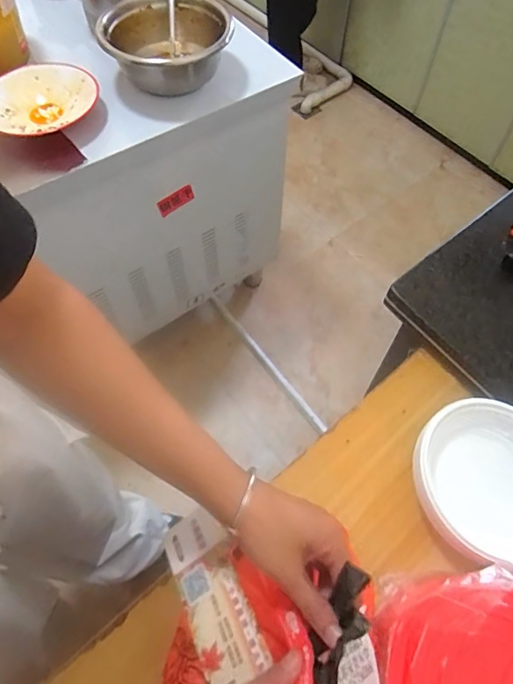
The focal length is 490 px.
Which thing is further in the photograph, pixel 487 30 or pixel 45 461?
pixel 487 30

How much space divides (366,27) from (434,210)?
791mm

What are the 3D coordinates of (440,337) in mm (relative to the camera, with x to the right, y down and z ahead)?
(228, -14, 607)

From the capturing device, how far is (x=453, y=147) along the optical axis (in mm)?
1703

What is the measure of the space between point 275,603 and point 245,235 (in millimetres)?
966

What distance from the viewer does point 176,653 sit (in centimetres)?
46.7

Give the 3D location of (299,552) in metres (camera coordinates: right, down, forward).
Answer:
(0.032, 0.143, 0.390)

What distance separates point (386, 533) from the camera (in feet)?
1.851

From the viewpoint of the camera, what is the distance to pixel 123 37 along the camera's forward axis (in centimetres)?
82.4

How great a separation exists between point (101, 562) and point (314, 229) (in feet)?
3.530

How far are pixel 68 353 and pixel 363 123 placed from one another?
5.990 feet

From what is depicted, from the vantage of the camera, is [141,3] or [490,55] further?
[490,55]

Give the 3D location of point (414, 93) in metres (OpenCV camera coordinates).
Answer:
(0.626, -0.990, 1.744)

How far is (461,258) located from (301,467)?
0.350m

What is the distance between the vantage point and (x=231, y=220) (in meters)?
1.143

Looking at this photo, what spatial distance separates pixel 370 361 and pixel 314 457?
862mm

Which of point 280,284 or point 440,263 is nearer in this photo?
point 440,263

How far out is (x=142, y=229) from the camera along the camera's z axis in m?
0.998

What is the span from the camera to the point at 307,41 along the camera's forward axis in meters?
1.874

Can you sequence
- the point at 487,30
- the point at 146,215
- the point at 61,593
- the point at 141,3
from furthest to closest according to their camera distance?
the point at 487,30, the point at 61,593, the point at 146,215, the point at 141,3

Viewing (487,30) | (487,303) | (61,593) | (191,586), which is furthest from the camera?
(487,30)

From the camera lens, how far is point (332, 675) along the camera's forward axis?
0.372 metres

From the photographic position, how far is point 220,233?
3.770 ft
